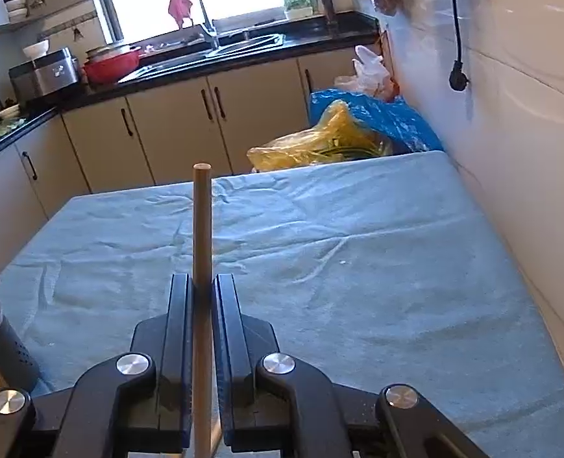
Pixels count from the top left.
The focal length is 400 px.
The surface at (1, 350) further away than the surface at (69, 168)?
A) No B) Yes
A
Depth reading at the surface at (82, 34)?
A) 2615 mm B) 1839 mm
B
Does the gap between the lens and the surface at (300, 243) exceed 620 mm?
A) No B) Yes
A
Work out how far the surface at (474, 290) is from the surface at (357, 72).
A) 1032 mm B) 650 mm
A
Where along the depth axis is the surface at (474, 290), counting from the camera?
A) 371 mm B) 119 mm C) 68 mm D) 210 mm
A
